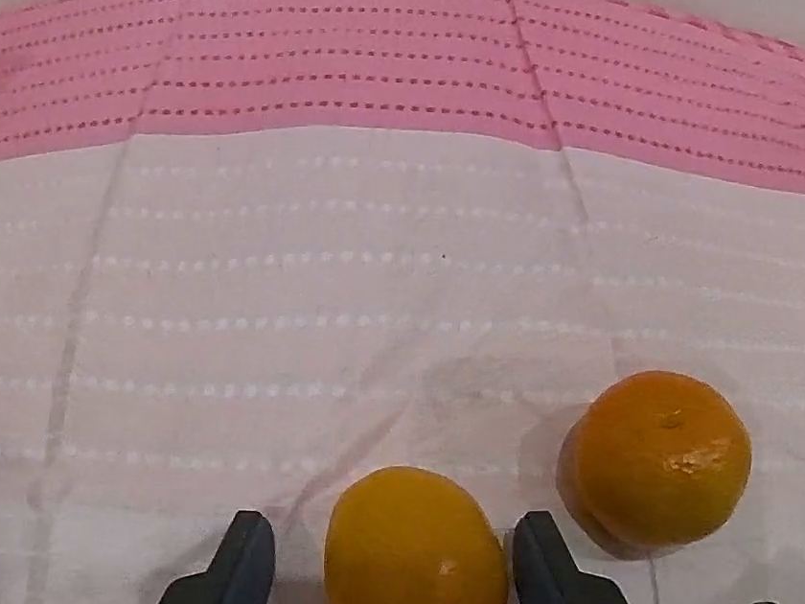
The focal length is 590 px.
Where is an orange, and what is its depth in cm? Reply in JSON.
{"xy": [412, 554], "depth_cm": 9.6}
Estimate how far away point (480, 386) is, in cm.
14.7
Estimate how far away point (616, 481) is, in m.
0.114
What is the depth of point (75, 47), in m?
0.221
